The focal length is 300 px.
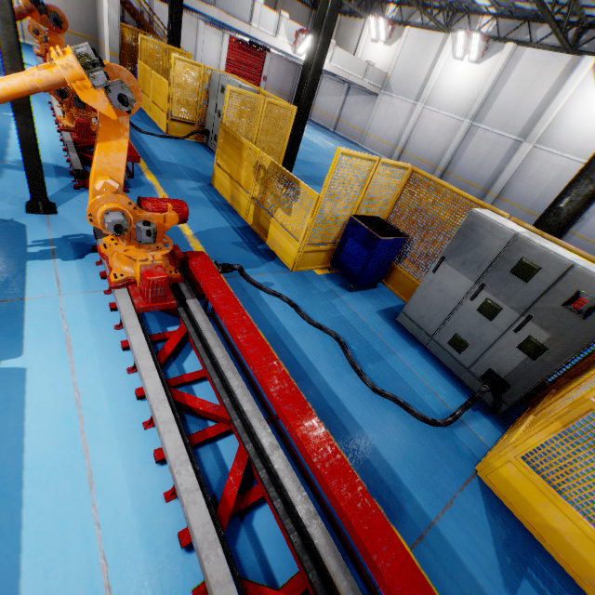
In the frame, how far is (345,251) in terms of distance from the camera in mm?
5734

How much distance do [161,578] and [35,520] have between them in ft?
3.10

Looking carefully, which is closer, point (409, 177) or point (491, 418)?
point (491, 418)

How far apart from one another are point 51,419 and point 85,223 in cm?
345

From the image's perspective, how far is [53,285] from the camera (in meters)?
3.62

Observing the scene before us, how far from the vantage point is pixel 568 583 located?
110 inches

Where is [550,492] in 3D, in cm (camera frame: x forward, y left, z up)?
(291, -247, -190)

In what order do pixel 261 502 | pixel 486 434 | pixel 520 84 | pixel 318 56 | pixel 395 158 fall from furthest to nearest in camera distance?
pixel 395 158, pixel 520 84, pixel 318 56, pixel 486 434, pixel 261 502

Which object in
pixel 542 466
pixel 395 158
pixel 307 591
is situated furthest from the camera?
pixel 395 158

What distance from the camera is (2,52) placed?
3.49m

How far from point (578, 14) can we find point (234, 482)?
891 inches

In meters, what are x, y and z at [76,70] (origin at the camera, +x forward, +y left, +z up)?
(2.31, 1.71, 1.77)

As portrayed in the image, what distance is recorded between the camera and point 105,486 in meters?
2.28

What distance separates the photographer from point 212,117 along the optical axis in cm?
998

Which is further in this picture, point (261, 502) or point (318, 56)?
point (318, 56)

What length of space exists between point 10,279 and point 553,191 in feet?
73.2

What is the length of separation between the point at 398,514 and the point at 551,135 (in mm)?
21306

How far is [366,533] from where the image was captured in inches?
80.4

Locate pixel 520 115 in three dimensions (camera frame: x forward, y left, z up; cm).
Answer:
(1697, -1270, 1037)

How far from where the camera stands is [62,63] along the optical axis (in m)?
2.26

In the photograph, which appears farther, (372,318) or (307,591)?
(372,318)

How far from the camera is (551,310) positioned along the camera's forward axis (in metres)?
3.69

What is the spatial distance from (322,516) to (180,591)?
3.82ft
